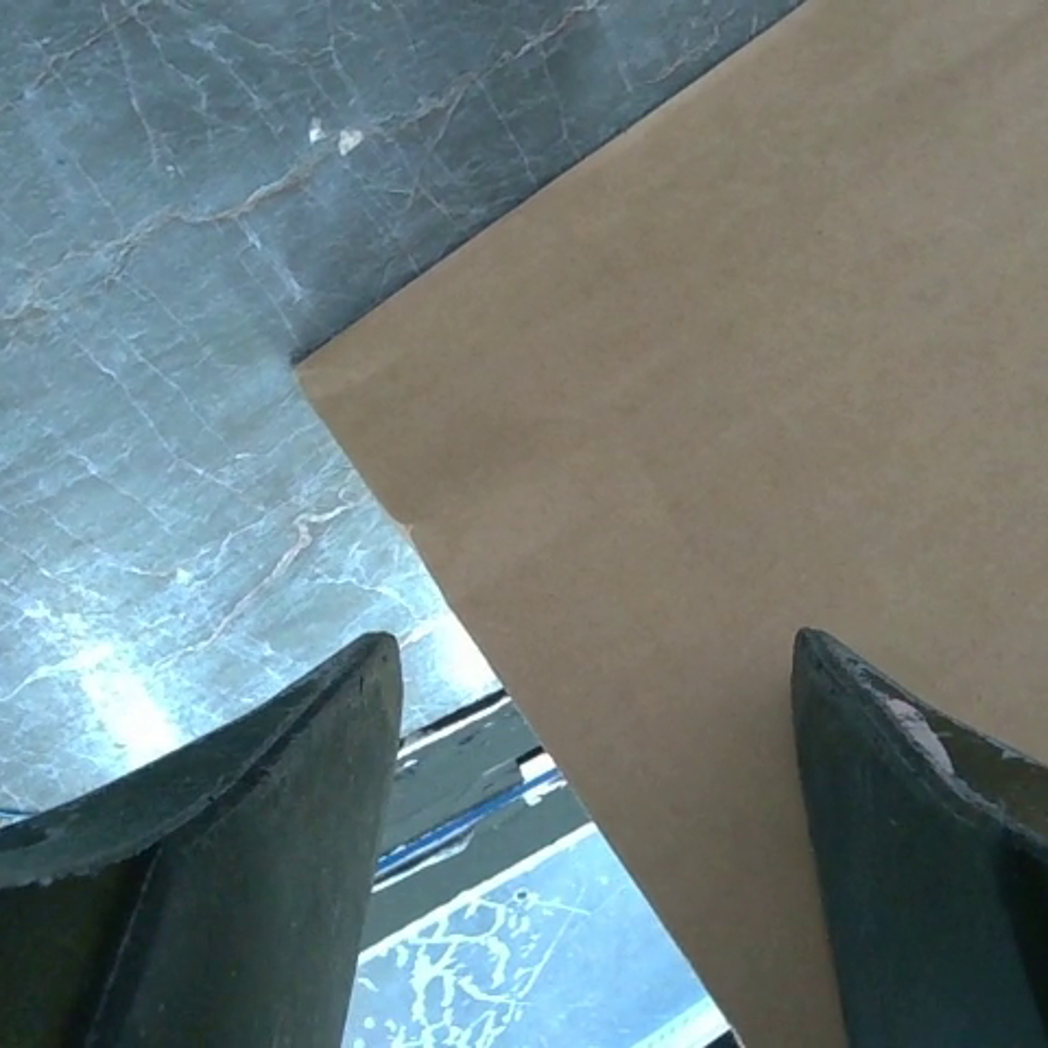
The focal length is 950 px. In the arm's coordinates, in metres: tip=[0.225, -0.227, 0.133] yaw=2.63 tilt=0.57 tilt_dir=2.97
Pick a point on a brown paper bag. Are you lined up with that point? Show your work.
Brown paper bag: at (979, 361)
Where the gripper would land: (373, 377)
Error right in the image: about 0.084 m
Error up in the image: about 0.023 m
Image right, in the arm's axes = (cos(yaw), sin(yaw)) = (cos(2.63), sin(2.63)) = (-0.872, 0.490)
Image up, in the arm's axes = (-sin(yaw), cos(yaw)) = (-0.490, -0.872)
Move = error right * image right + error up * image up = 0.084 * (-0.872, 0.490) + 0.023 * (-0.490, -0.872) = (-0.085, 0.021) m
New position = tip + move = (0.225, -0.227) + (-0.085, 0.021) = (0.140, -0.206) m
Length of the move = sqrt((-0.085)^2 + 0.021^2) = 0.088 m
Lined up (within 0.02 m)? 0.088 >= 0.02, so no
